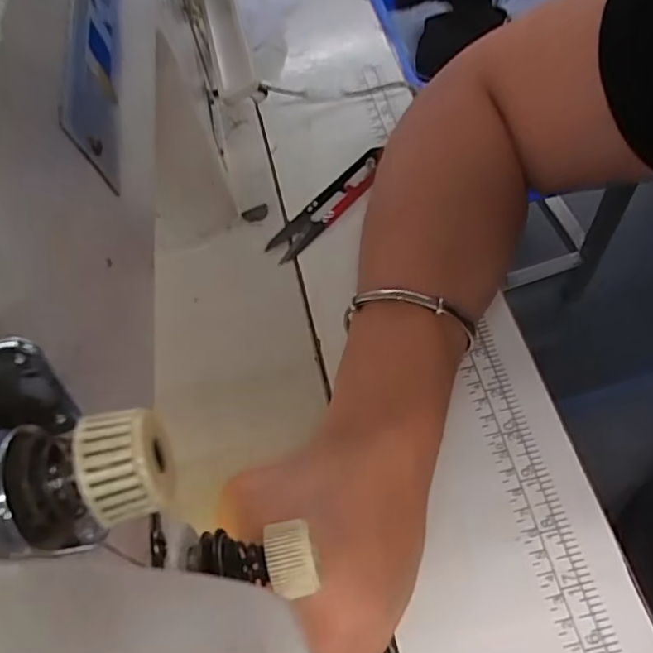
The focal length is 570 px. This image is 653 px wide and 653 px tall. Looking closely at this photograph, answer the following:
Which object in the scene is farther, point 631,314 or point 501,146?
point 631,314

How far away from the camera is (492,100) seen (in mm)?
310

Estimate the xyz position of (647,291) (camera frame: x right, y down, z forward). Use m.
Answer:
(0.576, -0.060, 1.017)

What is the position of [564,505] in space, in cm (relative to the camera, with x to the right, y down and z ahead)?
(11.4, 8.6, 26.5)

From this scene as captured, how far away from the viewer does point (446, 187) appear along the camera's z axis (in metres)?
0.30

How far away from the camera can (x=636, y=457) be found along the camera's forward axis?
1.375 feet

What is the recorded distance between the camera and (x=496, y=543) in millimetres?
258

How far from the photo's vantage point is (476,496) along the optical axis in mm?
270

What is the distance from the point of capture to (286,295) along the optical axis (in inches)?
13.43

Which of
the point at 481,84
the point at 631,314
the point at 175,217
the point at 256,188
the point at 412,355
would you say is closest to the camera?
the point at 412,355

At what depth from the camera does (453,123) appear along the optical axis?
310 millimetres

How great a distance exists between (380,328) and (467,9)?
0.80 meters

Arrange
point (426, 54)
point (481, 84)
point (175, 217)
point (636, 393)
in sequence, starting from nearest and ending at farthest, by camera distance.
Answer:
point (481, 84), point (175, 217), point (636, 393), point (426, 54)

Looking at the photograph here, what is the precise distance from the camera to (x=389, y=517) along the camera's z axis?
0.21 metres

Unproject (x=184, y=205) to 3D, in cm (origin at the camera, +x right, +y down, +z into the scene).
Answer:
(-8.6, -7.2, 34.9)

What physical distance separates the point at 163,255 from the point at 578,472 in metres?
0.27

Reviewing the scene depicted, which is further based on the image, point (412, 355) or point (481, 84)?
point (481, 84)

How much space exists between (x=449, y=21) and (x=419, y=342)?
754mm

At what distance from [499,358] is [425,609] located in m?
0.14

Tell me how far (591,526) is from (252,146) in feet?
1.06

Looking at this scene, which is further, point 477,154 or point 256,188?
point 256,188

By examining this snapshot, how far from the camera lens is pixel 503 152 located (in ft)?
0.98

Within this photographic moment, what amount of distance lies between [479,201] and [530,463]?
13.5cm
